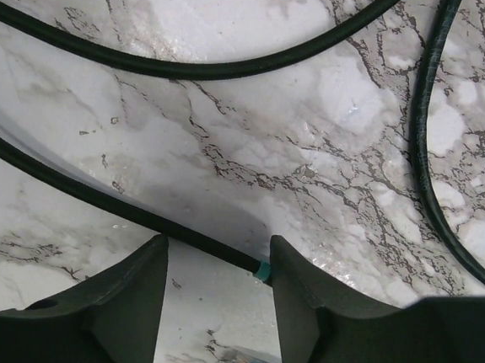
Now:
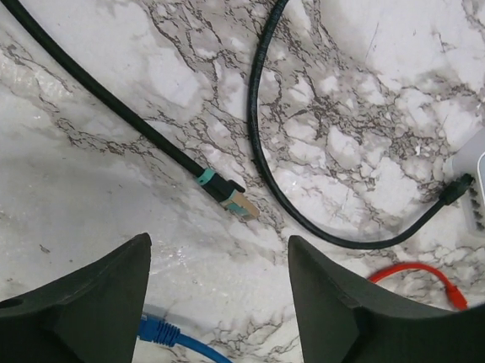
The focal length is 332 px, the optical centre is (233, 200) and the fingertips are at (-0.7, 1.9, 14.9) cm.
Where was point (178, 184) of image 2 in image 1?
[333, 228]
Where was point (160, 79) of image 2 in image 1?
[332, 98]
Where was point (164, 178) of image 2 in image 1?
[317, 221]
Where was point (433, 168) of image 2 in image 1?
out of view
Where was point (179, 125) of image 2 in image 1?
[347, 157]
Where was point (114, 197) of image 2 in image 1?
[255, 237]
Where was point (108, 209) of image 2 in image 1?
[247, 249]
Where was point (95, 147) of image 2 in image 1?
[243, 179]
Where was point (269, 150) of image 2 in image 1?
[464, 194]
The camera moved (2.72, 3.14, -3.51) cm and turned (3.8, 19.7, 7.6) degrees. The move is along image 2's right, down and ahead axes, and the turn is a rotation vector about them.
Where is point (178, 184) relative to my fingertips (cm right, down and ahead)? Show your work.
Match in image 1: (333, 228)
Lens distortion: small
Without the rotation = (333, 228) rotated by (-3.8, -19.7, -7.6) degrees = (221, 243)
Parallax in y = 243 − 184 = 59 px
Pixels from centre = 243 − 200 = 43 px
Depth = (focal length × move down − pixels from centre × move ahead) / parallax = (332 × 3.14 − 43 × (-3.51)) / 59 = (1042.48 − (-150.93)) / 59 = 1193.41 / 59 = 20.2 cm
Right of the camera = (x − centre x) × depth / focal length = (178 − 233) × 20.2 / 332 = -3.3 cm
Down from the camera = (y − centre y) × depth / focal length = (184 − 200) × 20.2 / 332 = -1.0 cm
Offset = (right, down, depth) − fingertips = (-3.3, -1.0, 20.2) − (-0.7, 1.9, 14.9) = (-2.6, -2.9, 5.3) cm
Would closing now pinch that exact spot? no
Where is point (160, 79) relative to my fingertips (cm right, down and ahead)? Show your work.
Match in image 1: (332, 98)
Lens distortion: small
Without the rotation = (332, 98) rotated by (-3.8, -19.7, -7.6) degrees = (203, 121)
Parallax in x = 203 − 160 = 43 px
Pixels from centre = 203 − 233 = -30 px
Depth = (focal length × move right − pixels from centre × move ahead) / parallax = (332 × 2.72 − (-30) × (-3.51)) / 43 = (903.04 − 105.3) / 43 = 797.74 / 43 = 18.6 cm
Right of the camera = (x − centre x) × depth / focal length = (160 − 233) × 18.6 / 332 = -4.1 cm
Down from the camera = (y − centre y) × depth / focal length = (79 − 200) × 18.6 / 332 = -6.8 cm
Offset = (right, down, depth) − fingertips = (-4.1, -6.8, 18.6) − (-0.7, 1.9, 14.9) = (-3.4, -8.7, 3.7) cm
Would closing now pinch that exact spot? no
